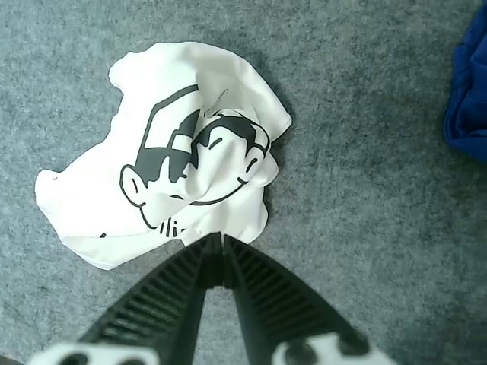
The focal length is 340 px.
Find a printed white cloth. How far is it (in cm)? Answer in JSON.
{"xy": [183, 165], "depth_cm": 19.0}
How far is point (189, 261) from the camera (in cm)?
11.2
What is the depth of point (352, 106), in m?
0.253
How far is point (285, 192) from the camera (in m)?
0.266
